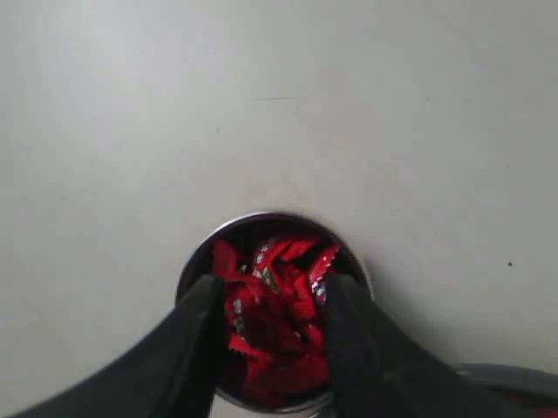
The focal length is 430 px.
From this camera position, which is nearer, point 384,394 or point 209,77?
point 384,394

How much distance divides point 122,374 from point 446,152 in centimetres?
19.5

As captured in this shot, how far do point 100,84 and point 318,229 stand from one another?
6.53 inches

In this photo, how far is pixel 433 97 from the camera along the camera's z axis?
0.226 m

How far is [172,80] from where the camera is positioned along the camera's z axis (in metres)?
0.243

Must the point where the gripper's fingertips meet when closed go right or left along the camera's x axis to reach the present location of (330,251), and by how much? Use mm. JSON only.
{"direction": "right", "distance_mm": 19}

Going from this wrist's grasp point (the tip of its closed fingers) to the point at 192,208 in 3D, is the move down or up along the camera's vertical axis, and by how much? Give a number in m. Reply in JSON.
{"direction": "up", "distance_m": 0.022}

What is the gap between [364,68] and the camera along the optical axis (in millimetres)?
232

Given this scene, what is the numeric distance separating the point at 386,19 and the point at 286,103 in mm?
70

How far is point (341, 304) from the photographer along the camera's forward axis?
0.099 metres

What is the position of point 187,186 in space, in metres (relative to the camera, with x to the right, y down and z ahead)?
(-0.049, -0.002, 0.235)

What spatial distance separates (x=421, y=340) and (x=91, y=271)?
0.176m

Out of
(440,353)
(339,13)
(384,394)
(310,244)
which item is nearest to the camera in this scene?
(384,394)

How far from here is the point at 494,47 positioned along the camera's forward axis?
22.6 cm

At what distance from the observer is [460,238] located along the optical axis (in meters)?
0.217

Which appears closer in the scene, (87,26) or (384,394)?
(384,394)

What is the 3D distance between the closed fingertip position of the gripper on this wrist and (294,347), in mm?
39

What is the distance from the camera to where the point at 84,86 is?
0.249 m

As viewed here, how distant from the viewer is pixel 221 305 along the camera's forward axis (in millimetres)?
109

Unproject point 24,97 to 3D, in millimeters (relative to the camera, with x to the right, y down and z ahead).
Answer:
(-147, -54, 252)

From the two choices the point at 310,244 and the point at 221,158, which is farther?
the point at 221,158

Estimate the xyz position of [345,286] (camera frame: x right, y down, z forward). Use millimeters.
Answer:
(17, 24, 108)

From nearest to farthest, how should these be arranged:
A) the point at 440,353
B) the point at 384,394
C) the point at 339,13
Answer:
1. the point at 384,394
2. the point at 440,353
3. the point at 339,13

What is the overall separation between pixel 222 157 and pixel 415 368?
0.581 feet

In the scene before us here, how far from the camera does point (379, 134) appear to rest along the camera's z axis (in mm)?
227

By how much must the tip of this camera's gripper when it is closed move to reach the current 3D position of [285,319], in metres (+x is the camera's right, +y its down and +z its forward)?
(0.003, 0.014, 0.034)

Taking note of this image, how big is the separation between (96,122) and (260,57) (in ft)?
0.328
